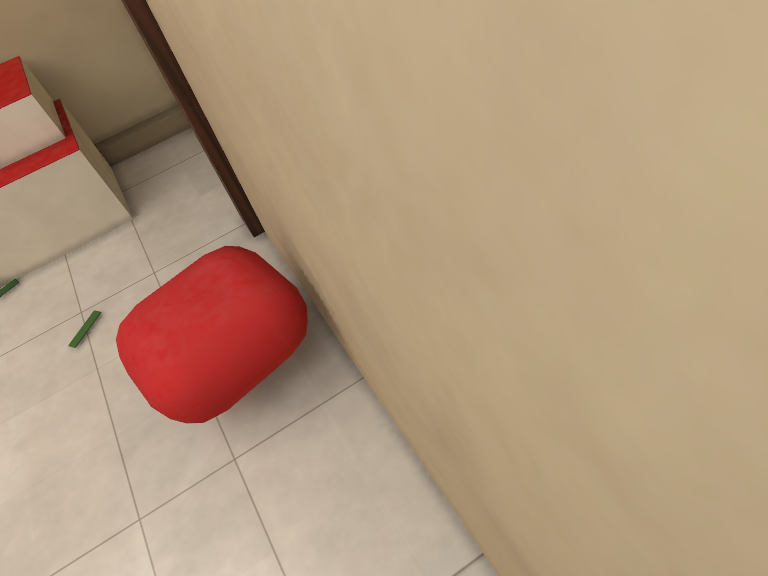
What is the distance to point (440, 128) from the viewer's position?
1.016ft

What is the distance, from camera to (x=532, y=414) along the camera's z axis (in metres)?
0.435

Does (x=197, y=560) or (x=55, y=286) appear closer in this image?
(x=197, y=560)

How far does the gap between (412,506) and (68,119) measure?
6.620 feet

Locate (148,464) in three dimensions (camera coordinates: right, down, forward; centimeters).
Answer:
(-71.1, 53.3, 163.4)

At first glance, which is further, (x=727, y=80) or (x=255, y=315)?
(x=255, y=315)

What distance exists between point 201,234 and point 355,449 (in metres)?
1.158

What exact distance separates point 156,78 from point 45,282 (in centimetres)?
106.0

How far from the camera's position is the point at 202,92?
1.409 m

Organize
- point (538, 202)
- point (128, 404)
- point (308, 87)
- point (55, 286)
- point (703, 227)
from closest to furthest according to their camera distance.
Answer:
1. point (703, 227)
2. point (538, 202)
3. point (308, 87)
4. point (128, 404)
5. point (55, 286)

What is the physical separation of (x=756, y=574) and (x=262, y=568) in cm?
137.1

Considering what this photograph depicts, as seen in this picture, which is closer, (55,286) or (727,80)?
(727,80)

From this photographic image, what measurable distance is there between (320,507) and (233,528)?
246 millimetres

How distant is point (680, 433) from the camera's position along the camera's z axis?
0.257m

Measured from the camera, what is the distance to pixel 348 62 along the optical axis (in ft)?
1.252

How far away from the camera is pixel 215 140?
1794mm

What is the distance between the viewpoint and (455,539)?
53.57 inches

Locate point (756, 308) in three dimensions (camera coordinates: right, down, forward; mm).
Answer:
(122, 7, 177)

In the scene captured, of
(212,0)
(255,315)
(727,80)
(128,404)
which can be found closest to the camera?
(727,80)

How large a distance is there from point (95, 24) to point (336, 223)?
2.166 metres

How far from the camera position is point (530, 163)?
248 millimetres

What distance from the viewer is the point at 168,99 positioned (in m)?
2.621

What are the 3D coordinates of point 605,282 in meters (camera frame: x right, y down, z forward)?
(0.101, -0.002, 0.246)
